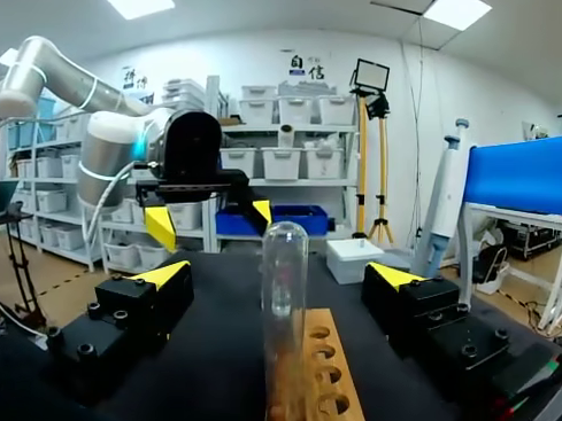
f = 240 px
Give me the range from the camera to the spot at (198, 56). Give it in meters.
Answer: 2.14
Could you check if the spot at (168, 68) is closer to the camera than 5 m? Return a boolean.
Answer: True
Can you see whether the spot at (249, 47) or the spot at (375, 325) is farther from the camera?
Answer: spot at (249, 47)
